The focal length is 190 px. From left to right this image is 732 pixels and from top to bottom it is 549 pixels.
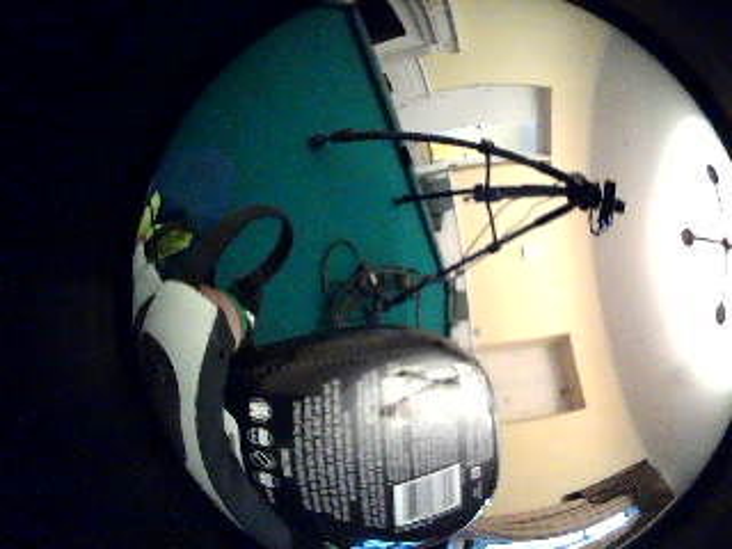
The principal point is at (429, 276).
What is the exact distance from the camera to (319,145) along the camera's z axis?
31.8 centimetres
